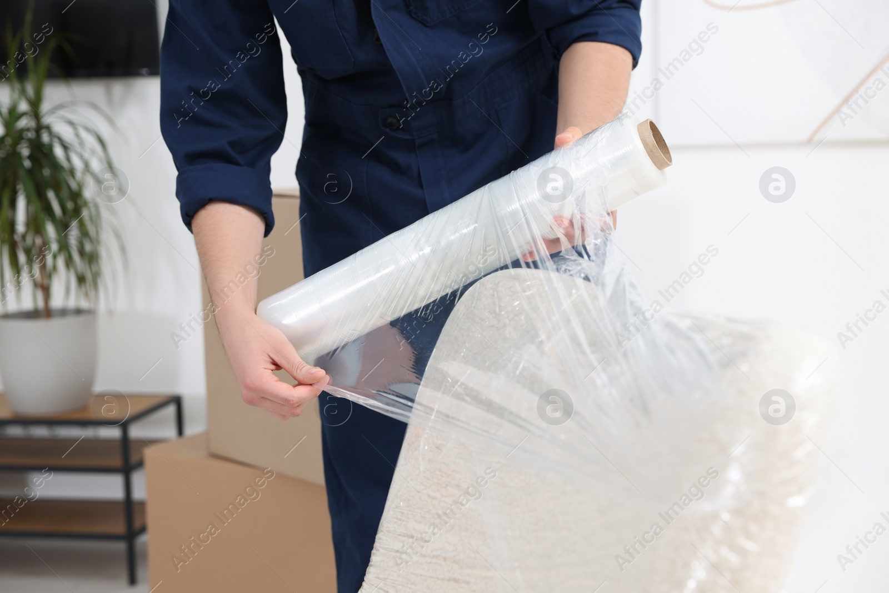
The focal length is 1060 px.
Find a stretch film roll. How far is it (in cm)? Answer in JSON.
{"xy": [471, 238], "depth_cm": 105.9}
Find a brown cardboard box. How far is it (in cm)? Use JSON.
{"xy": [225, 392], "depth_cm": 189.8}
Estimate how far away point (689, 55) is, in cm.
202.9
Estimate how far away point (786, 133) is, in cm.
198.7
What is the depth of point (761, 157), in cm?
201.0
